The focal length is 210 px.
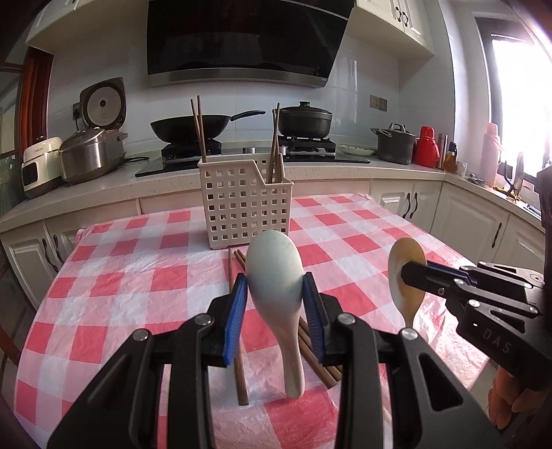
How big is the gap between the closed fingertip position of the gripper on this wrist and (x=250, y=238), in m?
0.24

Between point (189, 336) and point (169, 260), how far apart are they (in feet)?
0.94

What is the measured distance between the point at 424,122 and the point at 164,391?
67.92 inches

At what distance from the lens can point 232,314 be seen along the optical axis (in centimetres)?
8.5

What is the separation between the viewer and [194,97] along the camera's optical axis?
2.814 feet

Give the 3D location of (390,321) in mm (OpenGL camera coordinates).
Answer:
(139, -113, -214)

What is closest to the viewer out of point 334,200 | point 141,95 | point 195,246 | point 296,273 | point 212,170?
point 296,273

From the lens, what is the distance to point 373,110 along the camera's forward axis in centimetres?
120.4

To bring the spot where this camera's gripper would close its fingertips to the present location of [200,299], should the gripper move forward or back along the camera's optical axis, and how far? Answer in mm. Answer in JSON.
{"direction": "forward", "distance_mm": 116}

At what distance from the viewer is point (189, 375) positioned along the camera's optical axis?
1.93 inches

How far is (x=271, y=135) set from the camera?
108.5cm

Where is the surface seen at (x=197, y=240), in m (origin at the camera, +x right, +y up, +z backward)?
(-0.146, -0.024, -0.382)

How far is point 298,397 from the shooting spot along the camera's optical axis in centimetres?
13.2

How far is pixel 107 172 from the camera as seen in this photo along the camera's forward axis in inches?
23.97

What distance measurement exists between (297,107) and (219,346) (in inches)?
33.60

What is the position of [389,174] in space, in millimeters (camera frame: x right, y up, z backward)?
(425, 195, -694)

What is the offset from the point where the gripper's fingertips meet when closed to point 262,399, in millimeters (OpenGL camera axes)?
(-11, -112, -8)

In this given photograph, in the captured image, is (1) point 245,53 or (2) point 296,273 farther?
(1) point 245,53

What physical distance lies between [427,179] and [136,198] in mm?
1140

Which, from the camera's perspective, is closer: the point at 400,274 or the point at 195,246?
the point at 400,274

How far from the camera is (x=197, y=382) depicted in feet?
0.15

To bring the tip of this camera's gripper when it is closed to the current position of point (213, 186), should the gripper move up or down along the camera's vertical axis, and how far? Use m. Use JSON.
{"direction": "up", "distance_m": 0.096}

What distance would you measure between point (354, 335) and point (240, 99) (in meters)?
1.13

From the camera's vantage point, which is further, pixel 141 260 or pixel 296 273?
pixel 141 260

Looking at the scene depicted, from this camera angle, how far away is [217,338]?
7.2cm

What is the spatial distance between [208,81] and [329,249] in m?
1.00

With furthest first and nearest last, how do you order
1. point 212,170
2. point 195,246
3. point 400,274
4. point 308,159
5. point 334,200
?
1. point 308,159
2. point 334,200
3. point 195,246
4. point 212,170
5. point 400,274
